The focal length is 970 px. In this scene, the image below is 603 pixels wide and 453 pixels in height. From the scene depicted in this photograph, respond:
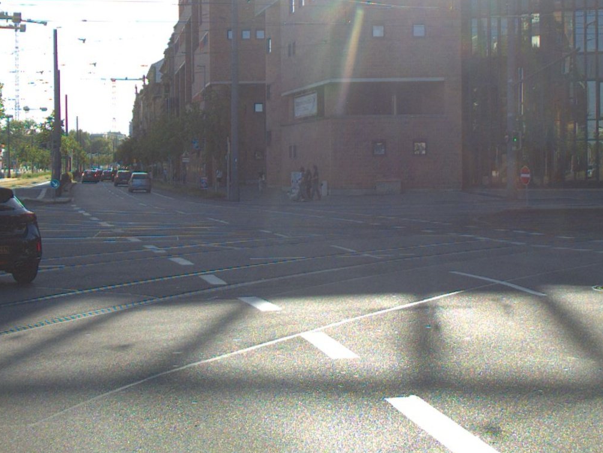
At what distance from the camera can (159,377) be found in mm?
7354

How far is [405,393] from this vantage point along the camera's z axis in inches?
266

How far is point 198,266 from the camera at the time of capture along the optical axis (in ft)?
53.9

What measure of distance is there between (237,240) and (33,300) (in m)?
9.57

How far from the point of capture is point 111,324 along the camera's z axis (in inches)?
413

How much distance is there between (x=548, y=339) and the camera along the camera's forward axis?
351 inches

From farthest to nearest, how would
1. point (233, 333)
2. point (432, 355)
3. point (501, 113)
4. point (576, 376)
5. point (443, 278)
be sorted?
point (501, 113), point (443, 278), point (233, 333), point (432, 355), point (576, 376)

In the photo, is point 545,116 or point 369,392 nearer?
point 369,392

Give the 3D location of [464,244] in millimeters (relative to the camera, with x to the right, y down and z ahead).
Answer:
(3332, 341, 19897)

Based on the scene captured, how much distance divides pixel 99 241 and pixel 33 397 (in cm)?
1586

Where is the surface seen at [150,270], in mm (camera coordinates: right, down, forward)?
(-2477, 677, 15991)

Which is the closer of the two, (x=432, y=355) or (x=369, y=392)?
(x=369, y=392)

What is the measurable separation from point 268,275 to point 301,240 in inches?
265

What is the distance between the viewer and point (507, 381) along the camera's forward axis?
23.8 feet

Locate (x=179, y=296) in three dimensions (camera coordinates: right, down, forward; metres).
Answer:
(-1.63, 0.88, 13.00)

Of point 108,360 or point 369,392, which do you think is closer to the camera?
point 369,392

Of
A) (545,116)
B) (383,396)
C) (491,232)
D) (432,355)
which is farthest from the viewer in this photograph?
(545,116)

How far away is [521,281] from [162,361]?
654cm

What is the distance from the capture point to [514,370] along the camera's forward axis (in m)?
7.52

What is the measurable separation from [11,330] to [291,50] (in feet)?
185

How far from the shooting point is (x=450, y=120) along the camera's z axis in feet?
186

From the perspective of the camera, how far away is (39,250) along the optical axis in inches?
541

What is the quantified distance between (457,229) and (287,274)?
391 inches
